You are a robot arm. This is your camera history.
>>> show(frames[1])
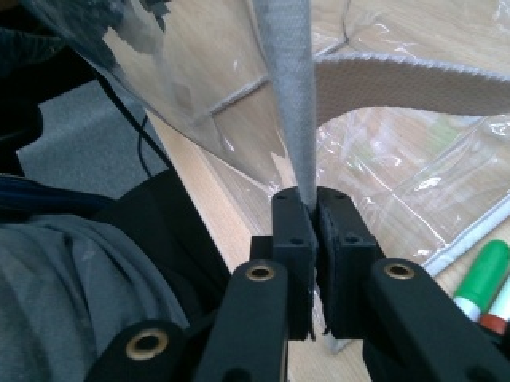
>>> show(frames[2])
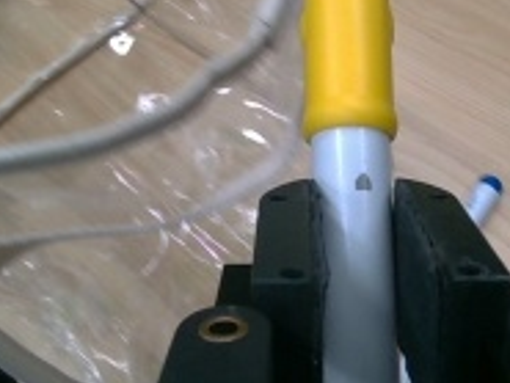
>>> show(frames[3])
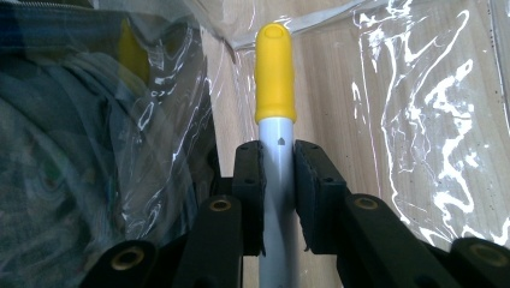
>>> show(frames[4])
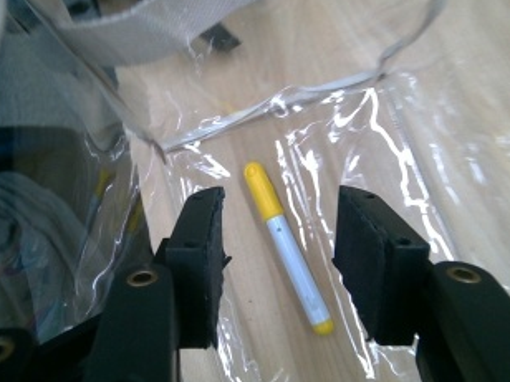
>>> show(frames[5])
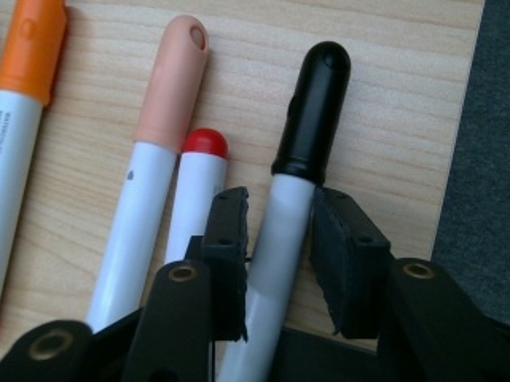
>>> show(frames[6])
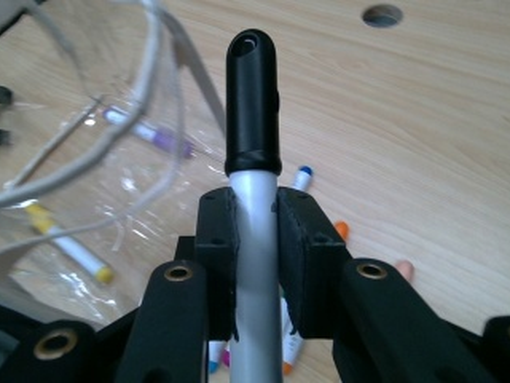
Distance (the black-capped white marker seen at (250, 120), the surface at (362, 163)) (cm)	26.7
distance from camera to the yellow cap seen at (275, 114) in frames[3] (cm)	10.7
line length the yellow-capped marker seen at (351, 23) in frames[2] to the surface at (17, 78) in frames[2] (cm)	38.6
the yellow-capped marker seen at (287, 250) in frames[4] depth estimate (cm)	26.0
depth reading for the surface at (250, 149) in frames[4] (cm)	29.3
